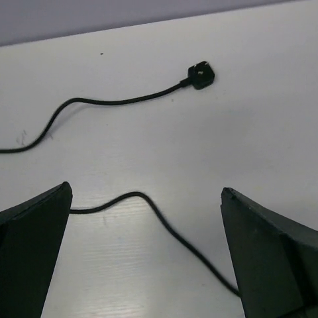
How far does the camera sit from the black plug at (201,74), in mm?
Roughly 390 mm.
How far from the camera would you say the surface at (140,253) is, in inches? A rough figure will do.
Roughly 14 in.
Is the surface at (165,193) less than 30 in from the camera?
Yep.
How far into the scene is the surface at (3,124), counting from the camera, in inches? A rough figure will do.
Roughly 16 in.
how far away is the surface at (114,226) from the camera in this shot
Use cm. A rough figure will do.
Roughly 37 cm.
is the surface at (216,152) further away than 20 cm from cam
Yep.
